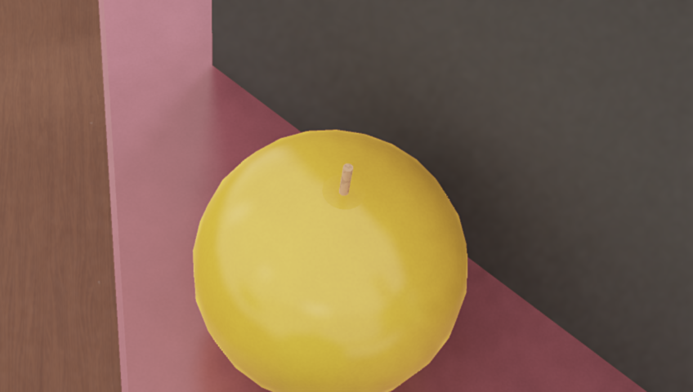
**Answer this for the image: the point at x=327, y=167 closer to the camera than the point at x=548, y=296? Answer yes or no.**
Yes

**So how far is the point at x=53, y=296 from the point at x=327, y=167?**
About 114.4 centimeters

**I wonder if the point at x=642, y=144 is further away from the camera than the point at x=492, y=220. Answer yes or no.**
No

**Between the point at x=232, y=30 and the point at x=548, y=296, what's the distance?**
About 14.2 centimeters

